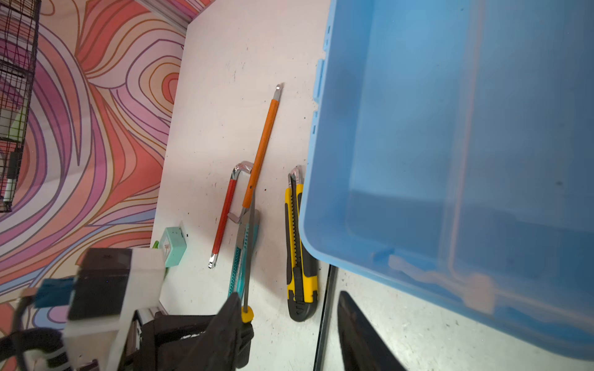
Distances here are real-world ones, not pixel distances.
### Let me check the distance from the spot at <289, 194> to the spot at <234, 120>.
0.202 m

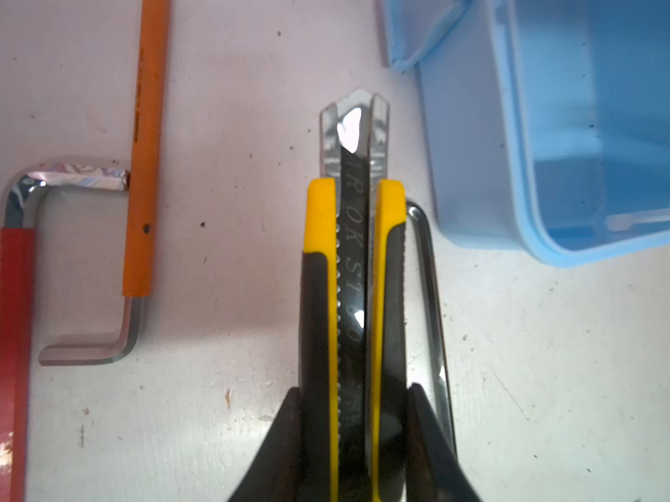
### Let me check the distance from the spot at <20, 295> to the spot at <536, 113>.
0.309 m

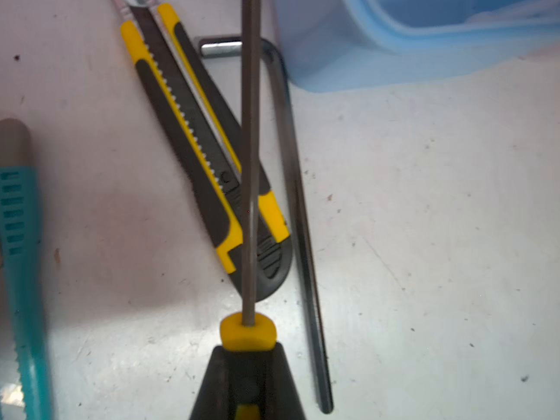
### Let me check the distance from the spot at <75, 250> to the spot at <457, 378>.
0.247 m

